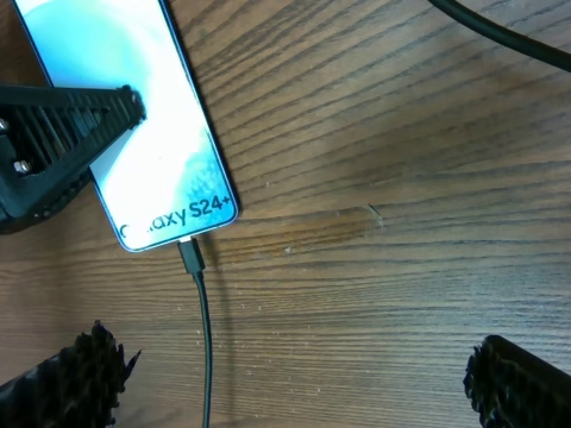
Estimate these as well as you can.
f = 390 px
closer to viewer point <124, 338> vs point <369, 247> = point <369, 247>
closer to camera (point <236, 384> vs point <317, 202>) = point <317, 202>
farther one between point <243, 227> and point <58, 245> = point <58, 245>
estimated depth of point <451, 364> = 21 cm
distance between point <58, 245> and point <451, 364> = 31 cm
